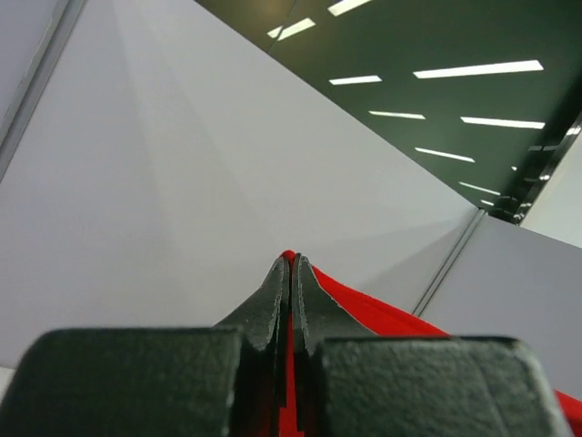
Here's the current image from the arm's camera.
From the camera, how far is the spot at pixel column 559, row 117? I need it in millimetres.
approx. 3076 millimeters
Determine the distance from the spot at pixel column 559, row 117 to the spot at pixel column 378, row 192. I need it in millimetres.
approx. 3011 millimeters
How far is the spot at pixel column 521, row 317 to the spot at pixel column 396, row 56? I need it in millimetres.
approx. 2254 millimeters
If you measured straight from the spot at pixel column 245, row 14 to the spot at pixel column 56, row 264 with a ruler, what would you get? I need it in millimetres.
approx. 2291 millimeters
